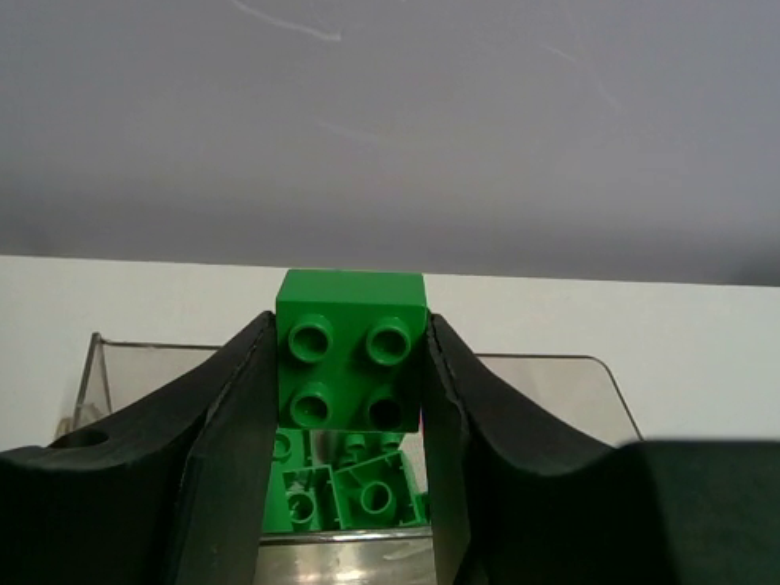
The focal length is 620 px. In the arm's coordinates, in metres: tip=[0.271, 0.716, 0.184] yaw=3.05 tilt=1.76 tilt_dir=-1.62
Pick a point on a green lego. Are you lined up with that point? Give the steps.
Green lego: pixel (351, 325)
Spot straight below the gripper: (351, 328)
Error right in the picture ~ -0.002 m
Error up in the picture ~ -0.011 m
Picture right, in the arm's axes = (cos(yaw), sin(yaw)) = (cos(3.05), sin(3.05)) = (-0.996, 0.091)
Picture up, in the arm's axes = (-sin(yaw), cos(yaw)) = (-0.091, -0.996)
Move = error right * picture right + error up * picture up = -0.002 * (-0.996, 0.091) + (-0.011) * (-0.091, -0.996) = (0.003, 0.011) m
Goal = tip + move = (0.271, 0.716) + (0.003, 0.011) = (0.274, 0.727) m
Distance to move = sqrt(0.003**2 + 0.011**2) = 0.011 m
Lined up (within 0.02 m)? 0.011 < 0.02, so yes
